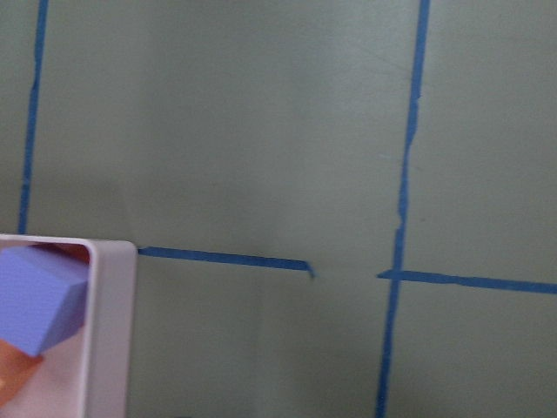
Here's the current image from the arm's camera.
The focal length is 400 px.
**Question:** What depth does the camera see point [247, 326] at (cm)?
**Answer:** 41.2 cm

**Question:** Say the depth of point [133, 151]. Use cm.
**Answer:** 42.3 cm

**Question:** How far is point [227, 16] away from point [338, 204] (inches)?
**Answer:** 8.9 in

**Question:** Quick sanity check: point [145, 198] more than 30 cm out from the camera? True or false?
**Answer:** true

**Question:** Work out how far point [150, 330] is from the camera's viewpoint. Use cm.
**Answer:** 41.7 cm

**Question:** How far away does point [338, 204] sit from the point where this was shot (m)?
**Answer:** 0.409 m

